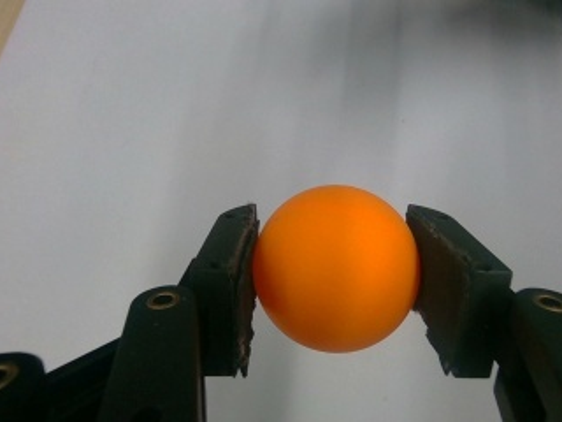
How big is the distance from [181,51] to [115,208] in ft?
0.496

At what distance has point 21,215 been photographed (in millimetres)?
312

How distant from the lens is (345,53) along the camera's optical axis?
309 mm

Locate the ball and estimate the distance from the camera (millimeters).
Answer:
[334,268], 71 millimeters

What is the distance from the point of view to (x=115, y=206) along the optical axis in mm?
299

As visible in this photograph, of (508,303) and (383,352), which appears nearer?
(508,303)

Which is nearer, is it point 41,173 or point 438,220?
point 438,220

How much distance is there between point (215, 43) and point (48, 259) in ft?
0.732

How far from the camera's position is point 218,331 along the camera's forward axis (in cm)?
6.7

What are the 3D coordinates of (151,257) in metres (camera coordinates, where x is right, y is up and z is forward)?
(-0.092, -0.033, 0.278)

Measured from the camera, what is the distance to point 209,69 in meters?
0.330

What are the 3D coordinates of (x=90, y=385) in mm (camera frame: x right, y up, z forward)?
(-31, -29, 64)

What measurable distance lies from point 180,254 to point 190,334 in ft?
0.745

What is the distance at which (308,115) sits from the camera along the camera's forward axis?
0.295 metres

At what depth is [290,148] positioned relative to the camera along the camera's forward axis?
288mm

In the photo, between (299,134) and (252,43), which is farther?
(252,43)

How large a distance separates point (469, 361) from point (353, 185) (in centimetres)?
20.7

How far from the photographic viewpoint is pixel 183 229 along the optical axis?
281 millimetres
